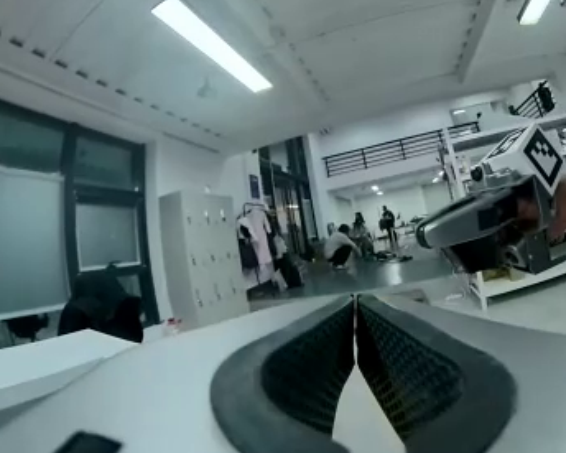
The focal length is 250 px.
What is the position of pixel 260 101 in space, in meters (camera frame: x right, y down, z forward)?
(-0.350, -1.600, 3.034)

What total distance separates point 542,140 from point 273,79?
2.901 metres

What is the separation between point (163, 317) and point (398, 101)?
4.031 m

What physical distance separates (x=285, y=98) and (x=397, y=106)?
1537 millimetres

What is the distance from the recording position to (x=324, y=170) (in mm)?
5092

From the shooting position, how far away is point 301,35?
1.840m

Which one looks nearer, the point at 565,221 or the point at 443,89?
the point at 565,221

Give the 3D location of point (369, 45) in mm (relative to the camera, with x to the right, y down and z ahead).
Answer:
(787, -1816, 1964)

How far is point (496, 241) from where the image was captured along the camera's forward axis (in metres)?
0.209

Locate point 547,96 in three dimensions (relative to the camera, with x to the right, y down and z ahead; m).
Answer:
(6.773, -3.189, 3.514)

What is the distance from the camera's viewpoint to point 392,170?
14.509ft

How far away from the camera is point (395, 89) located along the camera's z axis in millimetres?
2778

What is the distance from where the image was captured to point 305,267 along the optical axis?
522.7 cm

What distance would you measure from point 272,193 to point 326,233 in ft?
4.577

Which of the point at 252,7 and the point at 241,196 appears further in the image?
the point at 241,196

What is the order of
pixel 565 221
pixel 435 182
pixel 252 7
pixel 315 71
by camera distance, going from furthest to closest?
1. pixel 435 182
2. pixel 315 71
3. pixel 252 7
4. pixel 565 221

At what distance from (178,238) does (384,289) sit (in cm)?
262.1

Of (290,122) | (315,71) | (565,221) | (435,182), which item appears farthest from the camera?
(435,182)

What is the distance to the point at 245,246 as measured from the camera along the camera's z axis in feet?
13.649

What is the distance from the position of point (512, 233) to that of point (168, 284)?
3197 millimetres

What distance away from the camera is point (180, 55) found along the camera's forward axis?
2010mm

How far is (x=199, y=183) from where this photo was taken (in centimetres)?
367.0

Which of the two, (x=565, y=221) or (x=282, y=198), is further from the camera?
(x=282, y=198)
